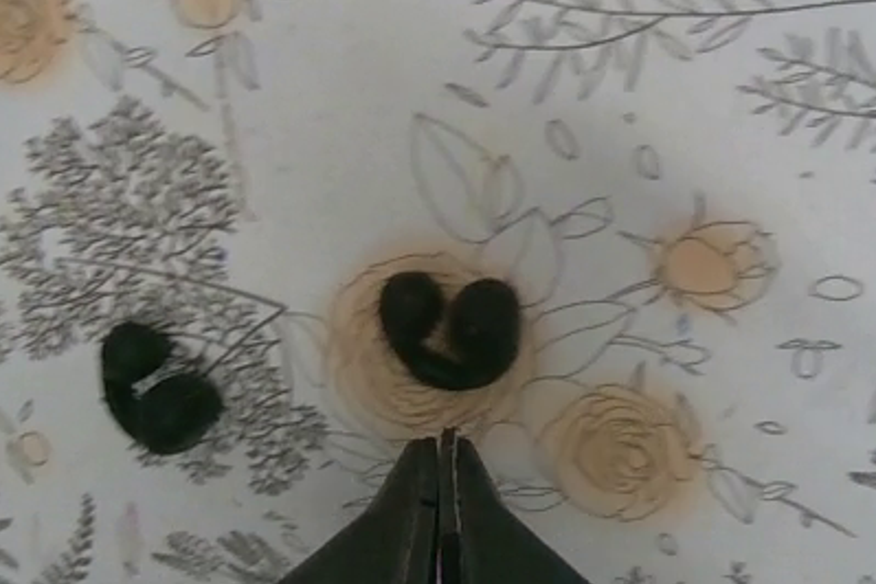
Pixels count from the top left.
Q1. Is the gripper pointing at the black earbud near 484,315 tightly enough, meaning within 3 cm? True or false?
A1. true

